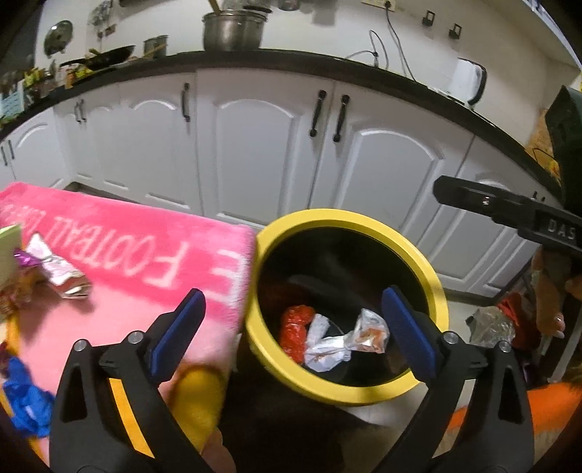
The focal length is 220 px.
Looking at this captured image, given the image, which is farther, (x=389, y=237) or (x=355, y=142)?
(x=355, y=142)

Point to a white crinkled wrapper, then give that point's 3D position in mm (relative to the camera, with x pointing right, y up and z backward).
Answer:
(327, 349), at (67, -216, -366)

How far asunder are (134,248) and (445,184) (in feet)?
0.860

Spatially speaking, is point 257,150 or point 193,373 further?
point 257,150

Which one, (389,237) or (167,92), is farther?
(167,92)

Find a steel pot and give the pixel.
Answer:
(232, 31)

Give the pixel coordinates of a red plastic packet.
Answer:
[297, 329]

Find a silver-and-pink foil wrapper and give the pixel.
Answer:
(58, 269)

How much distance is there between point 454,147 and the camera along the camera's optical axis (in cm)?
44.5

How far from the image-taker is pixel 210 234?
21.1 centimetres

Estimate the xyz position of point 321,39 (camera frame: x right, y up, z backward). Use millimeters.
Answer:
(139, 876, -740)

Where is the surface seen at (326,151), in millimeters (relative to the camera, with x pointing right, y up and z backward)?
(94, 211, -565)

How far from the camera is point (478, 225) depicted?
55.3cm

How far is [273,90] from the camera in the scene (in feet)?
1.591

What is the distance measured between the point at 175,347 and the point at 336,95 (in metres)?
0.559

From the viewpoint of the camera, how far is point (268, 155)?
2.014 feet

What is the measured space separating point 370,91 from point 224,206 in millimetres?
605

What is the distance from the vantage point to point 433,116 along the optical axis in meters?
0.416

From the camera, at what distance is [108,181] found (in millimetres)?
880

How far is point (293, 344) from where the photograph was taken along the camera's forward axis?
383 mm

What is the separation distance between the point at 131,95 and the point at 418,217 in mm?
1073
